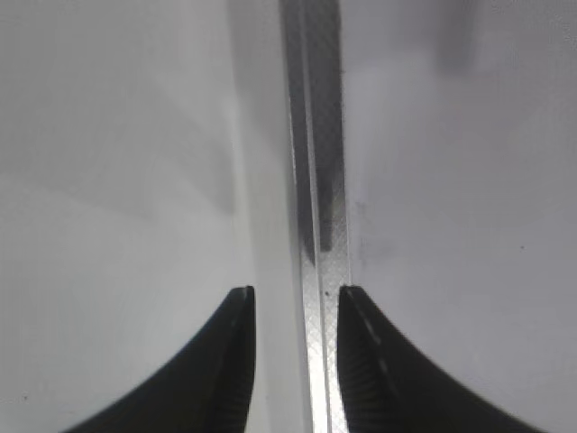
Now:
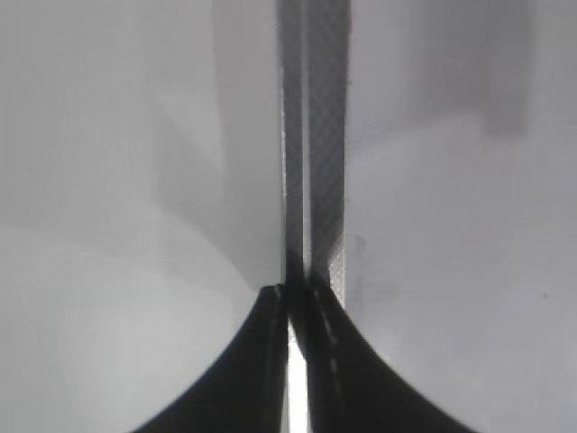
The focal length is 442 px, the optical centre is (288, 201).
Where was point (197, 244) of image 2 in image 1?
[227, 210]
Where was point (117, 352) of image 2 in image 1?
[162, 304]
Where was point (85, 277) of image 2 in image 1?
[135, 240]
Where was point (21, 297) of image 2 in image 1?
[83, 258]
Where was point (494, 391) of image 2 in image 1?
[484, 335]
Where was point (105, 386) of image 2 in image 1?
[152, 334]
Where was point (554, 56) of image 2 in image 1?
[518, 43]
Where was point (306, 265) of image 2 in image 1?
[317, 221]
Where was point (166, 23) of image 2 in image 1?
[200, 28]
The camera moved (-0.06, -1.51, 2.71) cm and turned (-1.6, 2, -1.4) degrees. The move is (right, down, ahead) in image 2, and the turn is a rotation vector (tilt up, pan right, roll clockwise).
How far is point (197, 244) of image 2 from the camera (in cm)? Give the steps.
Match in image 1: (227, 210)
Lens distortion: small
Corrected for the turn = (227, 210) rotated by (1.6, -2, 1.4) degrees = (211, 196)
Parallax in y = 196 - 244 = -48 px
Pixels from centre = 196 - 201 = -5 px
Depth = (focal length * move down - pixels from centre * move ahead) / parallax = (442 * (-1.51) - (-5) * 2.71) / (-48) = (-667.42 - (-13.55)) / (-48) = -653.87 / (-48) = 13.6 cm
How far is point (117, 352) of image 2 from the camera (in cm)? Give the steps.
Match in image 1: (162, 304)
Lens distortion: small
Corrected for the turn = (162, 304) rotated by (1.6, -2, 1.4) degrees = (144, 289)
Parallax in y = 289 - 352 = -63 px
Pixels from centre = 289 - 201 = 88 px
Depth = (focal length * move down - pixels from centre * move ahead) / parallax = (442 * (-1.51) - 88 * 2.71) / (-63) = (-667.42 - 238.48) / (-63) = -905.9 / (-63) = 14.4 cm
